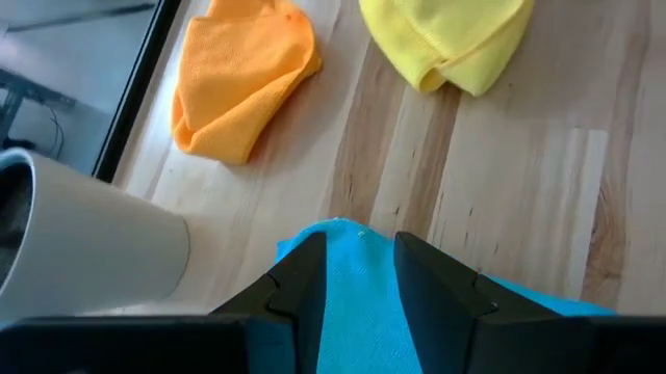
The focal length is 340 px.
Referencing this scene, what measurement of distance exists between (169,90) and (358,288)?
359 mm

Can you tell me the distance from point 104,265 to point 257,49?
22.4cm

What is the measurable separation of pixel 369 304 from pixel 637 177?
161 mm

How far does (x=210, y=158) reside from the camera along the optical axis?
312mm

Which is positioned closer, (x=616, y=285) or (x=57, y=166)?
(x=616, y=285)

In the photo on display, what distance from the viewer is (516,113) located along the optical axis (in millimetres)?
218

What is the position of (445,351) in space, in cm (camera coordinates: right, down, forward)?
(2.3, 3.4, 7.1)

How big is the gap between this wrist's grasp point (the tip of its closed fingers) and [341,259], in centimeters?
10.9

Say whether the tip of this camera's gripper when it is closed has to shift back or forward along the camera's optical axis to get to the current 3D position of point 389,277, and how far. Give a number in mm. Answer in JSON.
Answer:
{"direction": "forward", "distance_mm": 92}

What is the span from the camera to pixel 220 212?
0.322m

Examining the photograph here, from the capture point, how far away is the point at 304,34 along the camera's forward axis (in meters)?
0.300

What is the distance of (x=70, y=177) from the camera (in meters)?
0.246

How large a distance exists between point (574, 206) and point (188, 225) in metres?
0.321

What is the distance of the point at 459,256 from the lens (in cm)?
21.2

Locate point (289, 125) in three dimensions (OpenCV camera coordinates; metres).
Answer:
(-0.042, -0.059, 0.308)

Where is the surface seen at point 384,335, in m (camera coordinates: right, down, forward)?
(0.026, 0.077, 0.179)

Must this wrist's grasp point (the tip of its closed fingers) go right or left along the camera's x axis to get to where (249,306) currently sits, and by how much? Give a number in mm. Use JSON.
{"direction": "left", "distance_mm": 25}

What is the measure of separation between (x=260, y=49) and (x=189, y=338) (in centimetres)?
32.1

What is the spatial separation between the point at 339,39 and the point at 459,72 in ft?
0.434

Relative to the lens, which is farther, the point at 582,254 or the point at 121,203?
the point at 121,203

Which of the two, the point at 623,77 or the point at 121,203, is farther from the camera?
the point at 121,203

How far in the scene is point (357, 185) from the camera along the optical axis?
0.259 metres

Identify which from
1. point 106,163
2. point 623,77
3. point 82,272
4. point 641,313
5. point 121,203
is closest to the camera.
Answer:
point 641,313

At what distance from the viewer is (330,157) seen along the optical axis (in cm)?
27.8

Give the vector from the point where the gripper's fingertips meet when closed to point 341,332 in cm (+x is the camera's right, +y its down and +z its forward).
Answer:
(-0.7, 6.0, 7.5)

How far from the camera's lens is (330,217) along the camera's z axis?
10.39 inches

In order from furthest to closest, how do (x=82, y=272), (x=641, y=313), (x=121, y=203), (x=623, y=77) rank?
1. (x=121, y=203)
2. (x=82, y=272)
3. (x=623, y=77)
4. (x=641, y=313)
